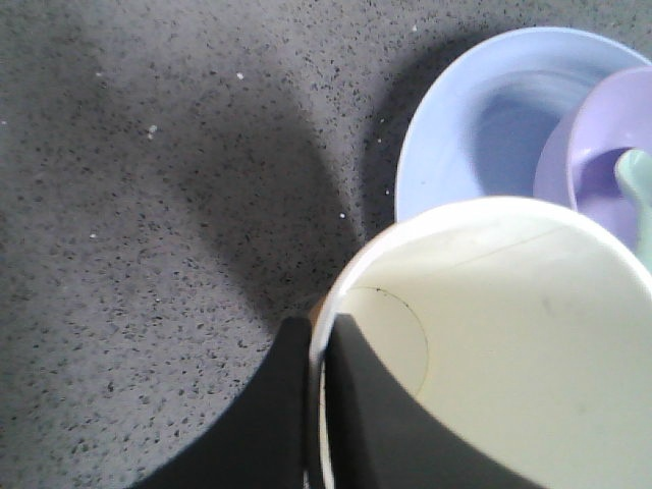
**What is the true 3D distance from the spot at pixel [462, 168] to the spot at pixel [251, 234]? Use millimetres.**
Approximately 116 mm

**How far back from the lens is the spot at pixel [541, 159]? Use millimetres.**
Approximately 260 mm

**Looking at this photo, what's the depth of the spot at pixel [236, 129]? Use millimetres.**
Approximately 250 mm

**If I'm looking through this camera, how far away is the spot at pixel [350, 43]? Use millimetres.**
Approximately 272 mm

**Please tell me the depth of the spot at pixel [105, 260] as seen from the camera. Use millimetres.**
Approximately 226 mm

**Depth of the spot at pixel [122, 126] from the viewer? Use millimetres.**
Approximately 240 mm

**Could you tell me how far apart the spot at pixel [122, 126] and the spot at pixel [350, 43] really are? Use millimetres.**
Approximately 126 mm

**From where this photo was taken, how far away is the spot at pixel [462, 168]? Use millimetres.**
Approximately 267 mm

